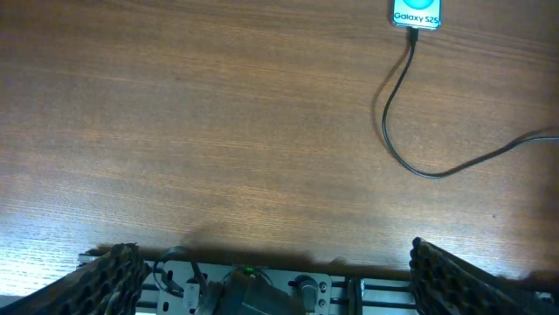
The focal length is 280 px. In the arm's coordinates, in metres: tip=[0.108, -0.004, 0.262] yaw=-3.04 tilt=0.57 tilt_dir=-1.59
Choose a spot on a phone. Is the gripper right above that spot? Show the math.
Phone: at (416, 13)
Spot straight below the gripper: (262, 207)
Offset right in the image ≈ 0.215 m
Offset up in the image ≈ 0.274 m
Image right, in the arm's axes = (cos(yaw), sin(yaw)) = (cos(-3.04), sin(-3.04)) = (-0.995, -0.101)
Image up, in the arm's axes = (-sin(yaw), cos(yaw)) = (0.101, -0.995)
Move = offset right × image right + offset up × image up = 0.215 × (-0.995, -0.101) + 0.274 × (0.101, -0.995) = (-0.186, -0.294) m
Target = tip + move = (0.108, -0.004) + (-0.186, -0.294) = (-0.078, -0.298) m
Length of the move = √((-0.186)² + (-0.294)²) = 0.348 m
Lined up (within 0.02 m)? 0.348 ≥ 0.02, so no
